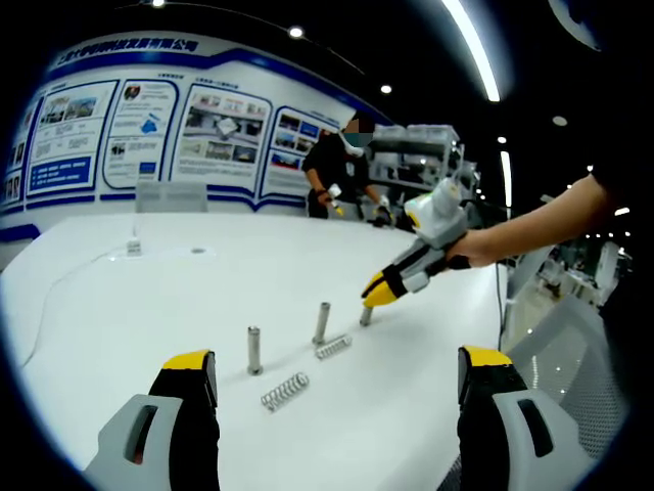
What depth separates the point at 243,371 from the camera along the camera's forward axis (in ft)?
0.607

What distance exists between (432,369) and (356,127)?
160.2cm

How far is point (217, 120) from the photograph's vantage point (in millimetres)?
1628

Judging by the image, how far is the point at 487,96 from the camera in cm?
194.4

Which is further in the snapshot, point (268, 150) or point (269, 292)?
point (268, 150)

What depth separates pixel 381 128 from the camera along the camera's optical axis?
2658 millimetres

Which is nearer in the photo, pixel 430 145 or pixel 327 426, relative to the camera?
pixel 327 426

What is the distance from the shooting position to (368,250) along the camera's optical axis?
0.817 metres

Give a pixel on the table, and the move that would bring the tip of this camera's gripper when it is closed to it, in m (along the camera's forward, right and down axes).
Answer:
(322, 256), offset (0.510, -0.035, -0.042)

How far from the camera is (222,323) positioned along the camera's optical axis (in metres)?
0.249

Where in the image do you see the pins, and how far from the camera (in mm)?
(253, 350), 179 mm

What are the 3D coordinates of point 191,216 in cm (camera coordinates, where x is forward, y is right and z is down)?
(81.9, -63.9, -15.4)

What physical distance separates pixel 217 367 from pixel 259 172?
2320 millimetres

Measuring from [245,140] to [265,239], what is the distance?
5.949 ft

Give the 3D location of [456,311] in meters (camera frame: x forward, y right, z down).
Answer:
(0.411, 0.273, 0.135)

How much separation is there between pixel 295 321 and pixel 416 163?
3.818 metres

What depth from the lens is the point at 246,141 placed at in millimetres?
1938

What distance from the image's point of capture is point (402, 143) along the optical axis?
2511mm

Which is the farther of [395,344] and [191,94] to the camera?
[191,94]
